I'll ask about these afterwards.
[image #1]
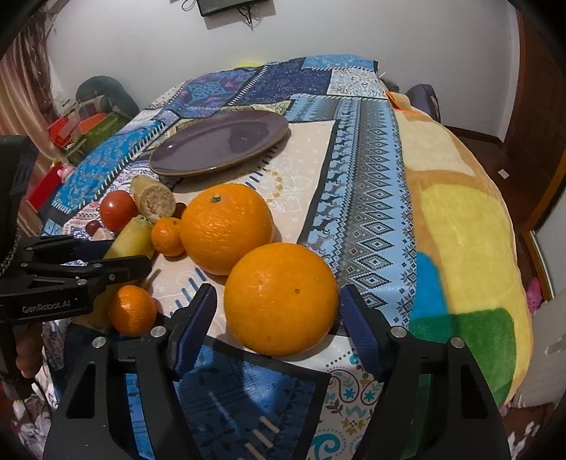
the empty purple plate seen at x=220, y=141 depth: 276 mm
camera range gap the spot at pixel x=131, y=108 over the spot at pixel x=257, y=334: 1024 mm
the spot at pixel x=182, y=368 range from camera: 61 mm
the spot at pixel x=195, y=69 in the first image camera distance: 1027 mm
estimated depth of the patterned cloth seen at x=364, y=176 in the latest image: 194 mm
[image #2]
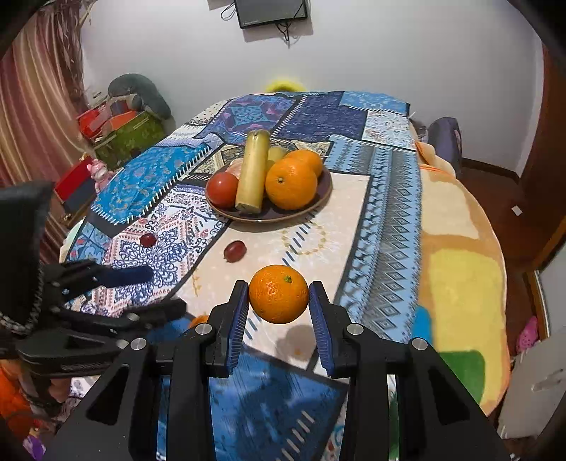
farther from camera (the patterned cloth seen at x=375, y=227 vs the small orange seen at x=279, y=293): the patterned cloth
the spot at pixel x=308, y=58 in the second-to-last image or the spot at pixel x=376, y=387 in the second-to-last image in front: the spot at pixel x=376, y=387 in the second-to-last image
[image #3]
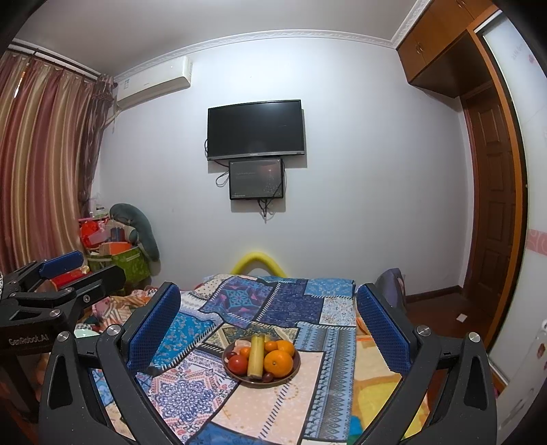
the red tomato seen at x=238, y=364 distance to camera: 394 mm
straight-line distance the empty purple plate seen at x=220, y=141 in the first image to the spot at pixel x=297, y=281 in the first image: 246 mm
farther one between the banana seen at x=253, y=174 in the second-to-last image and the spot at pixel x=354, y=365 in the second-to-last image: the banana seen at x=253, y=174 in the second-to-last image
